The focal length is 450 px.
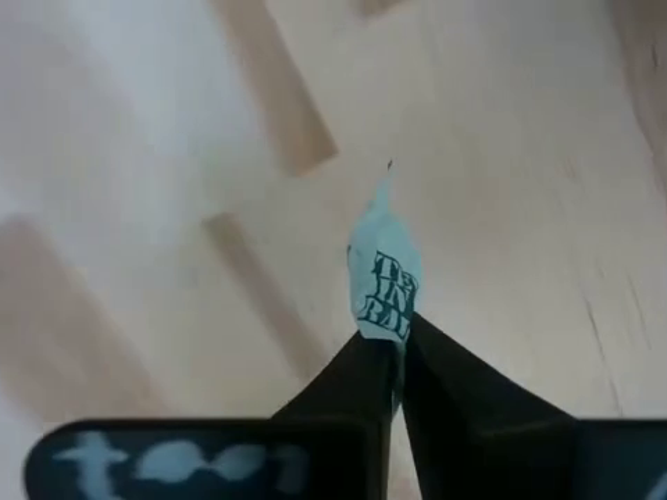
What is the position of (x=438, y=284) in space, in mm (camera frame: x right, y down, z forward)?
(29, 9, 122)

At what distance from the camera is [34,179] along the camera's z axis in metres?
0.119

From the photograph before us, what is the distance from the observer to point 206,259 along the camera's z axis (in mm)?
123

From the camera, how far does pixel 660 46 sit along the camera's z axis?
100 mm

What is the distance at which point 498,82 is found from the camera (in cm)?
10.5

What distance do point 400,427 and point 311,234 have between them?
0.067 m

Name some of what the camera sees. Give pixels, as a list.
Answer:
- pale mint Truvia packet [382,271]

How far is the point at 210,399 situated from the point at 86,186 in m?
0.070

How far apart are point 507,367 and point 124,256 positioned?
113 millimetres

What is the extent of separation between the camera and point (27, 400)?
14.1 cm

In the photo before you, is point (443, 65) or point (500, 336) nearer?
point (443, 65)

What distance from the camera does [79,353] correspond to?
0.135m

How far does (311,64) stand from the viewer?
0.106 meters

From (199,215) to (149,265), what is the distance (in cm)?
2.1

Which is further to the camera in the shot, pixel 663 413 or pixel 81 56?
pixel 663 413

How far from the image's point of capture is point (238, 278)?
12.4 cm

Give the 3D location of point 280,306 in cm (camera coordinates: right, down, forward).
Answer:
(-1.5, 1.6, 12.6)
